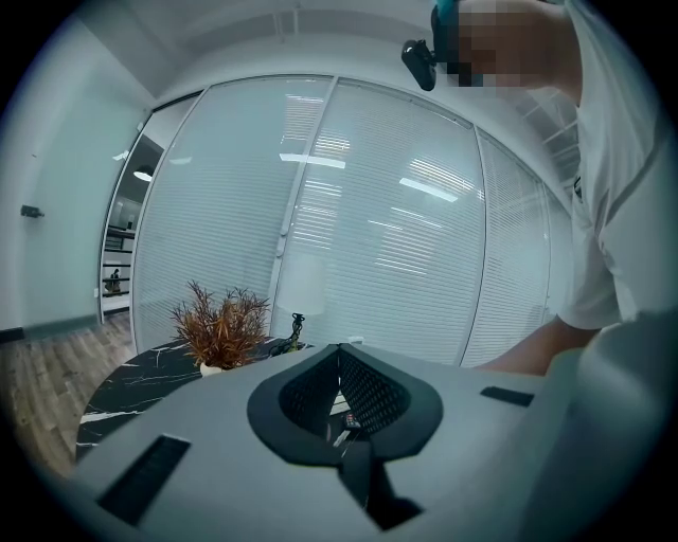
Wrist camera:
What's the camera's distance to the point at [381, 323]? 0.714 metres.
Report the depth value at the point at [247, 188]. 0.671 metres.
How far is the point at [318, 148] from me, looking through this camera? 0.693 metres.
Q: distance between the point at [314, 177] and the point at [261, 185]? 0.259 metres.
